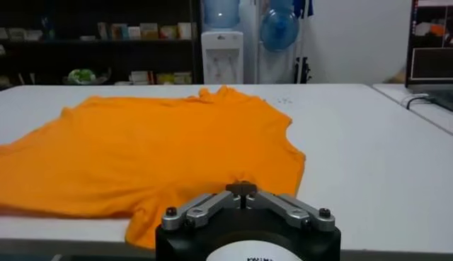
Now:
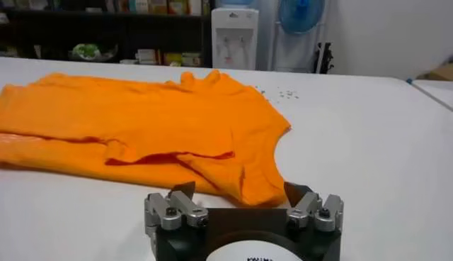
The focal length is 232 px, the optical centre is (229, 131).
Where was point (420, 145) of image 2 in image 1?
[378, 126]
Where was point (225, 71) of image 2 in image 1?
[230, 86]
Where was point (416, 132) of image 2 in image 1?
[376, 119]
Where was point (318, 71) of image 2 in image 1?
[298, 82]
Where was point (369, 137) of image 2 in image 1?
[345, 124]
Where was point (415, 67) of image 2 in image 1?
[380, 74]
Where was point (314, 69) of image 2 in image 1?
[295, 81]
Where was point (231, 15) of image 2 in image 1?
[218, 37]
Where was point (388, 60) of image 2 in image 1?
[358, 69]
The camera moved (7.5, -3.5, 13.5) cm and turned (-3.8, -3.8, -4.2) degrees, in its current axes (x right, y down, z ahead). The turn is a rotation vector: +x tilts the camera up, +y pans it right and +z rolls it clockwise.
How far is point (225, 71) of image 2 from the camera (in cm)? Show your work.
Match in image 1: (230, 86)
Lens distortion: small
Corrected for the turn = (230, 86) rotated by (3.8, 3.8, 4.2) degrees = (249, 70)
Parallax in x = 249 − 225 = 24 px
Pixels from centre = 249 − 229 = 20 px
Depth = (focal length × move right − pixels from centre × move ahead) ÷ parallax = (232 × 7.5 − 20 × 13.5) ÷ 24 = (1740 − 270) ÷ 24 = 1470 ÷ 24 = 61.2 cm
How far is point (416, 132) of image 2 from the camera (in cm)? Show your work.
Match in image 1: (376, 119)
Lens distortion: small
Corrected for the turn = (376, 119) rotated by (3.8, 3.8, 4.2) degrees = (400, 115)
Parallax in y = 115 − 132 = -17 px
Pixels from centre = 115 − 131 = -16 px
Depth = (focal length × move down − pixels from centre × move ahead) ÷ parallax = (232 × (-3.5) − (-16) × 13.5) ÷ (-17) = (-812 − (-216)) ÷ (-17) = -596 ÷ (-17) = 35.1 cm
